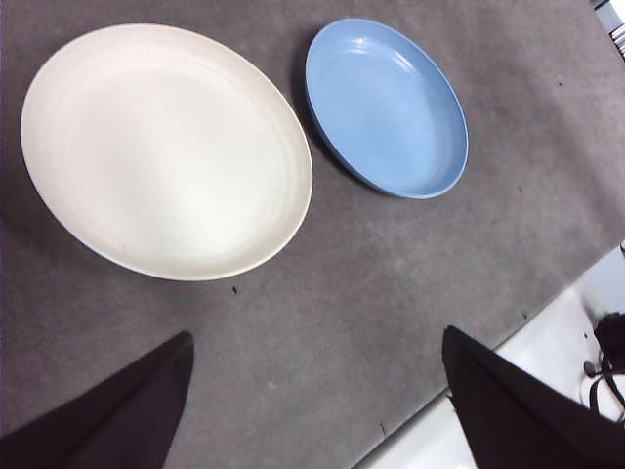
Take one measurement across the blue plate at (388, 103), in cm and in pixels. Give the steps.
True size ≈ 20.1 cm
Opposite edges: (313, 39), (456, 182)
Apparent size = √((456 − 313)² + (182 − 39)²) = 202 px
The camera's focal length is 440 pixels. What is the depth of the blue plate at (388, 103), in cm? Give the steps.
Distance = focal length × true size ÷ apparent size = 440 × 20.1 ÷ 202 = 43.8 cm
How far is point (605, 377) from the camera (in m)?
0.50
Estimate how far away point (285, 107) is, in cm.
39.0
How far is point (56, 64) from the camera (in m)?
0.30
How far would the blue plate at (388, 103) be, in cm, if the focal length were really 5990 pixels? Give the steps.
Distance = focal length × true size ÷ apparent size = 5990 × 20.1 ÷ 202 = 596.0 cm
